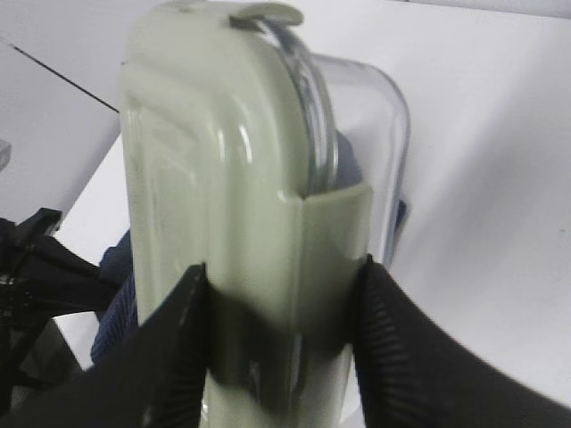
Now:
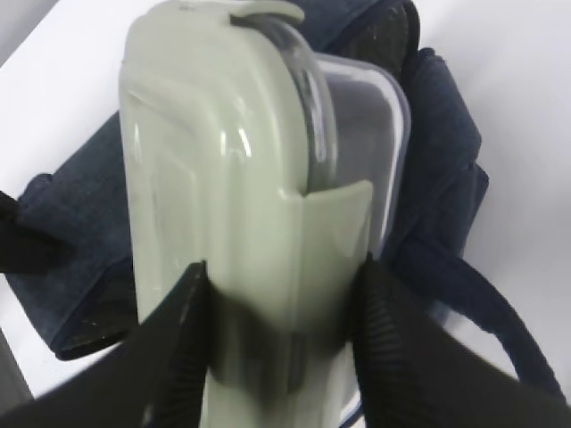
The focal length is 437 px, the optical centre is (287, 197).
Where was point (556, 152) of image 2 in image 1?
[457, 181]
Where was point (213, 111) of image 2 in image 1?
moved
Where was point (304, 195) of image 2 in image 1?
moved
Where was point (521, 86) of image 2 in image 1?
[429, 139]
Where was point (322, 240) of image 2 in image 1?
moved
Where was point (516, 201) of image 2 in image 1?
[435, 220]
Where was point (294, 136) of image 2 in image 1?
moved
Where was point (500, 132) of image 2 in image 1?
[419, 173]
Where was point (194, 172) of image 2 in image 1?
moved
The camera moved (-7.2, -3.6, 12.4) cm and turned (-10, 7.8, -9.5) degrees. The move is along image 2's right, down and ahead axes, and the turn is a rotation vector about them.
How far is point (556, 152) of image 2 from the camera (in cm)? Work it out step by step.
In image 1: (457, 181)
Lens distortion: small
Without the rotation = (457, 181) rotated by (10, -7.8, 9.5) degrees = (400, 129)
Parallax in x = 400 - 556 = -156 px
Pixels from centre = 400 - 287 = 113 px
Depth = (focal length × move right - pixels from centre × move ahead) / parallax = (437 × (-7.2) - 113 × 12.4) / (-156) = (-3146.4 - 1401.2) / (-156) = -4547.6 / (-156) = 29.2 cm
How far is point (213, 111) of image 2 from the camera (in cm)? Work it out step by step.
In image 1: it moved, so can't triangulate
Depth by eye ≈ 9.1 cm
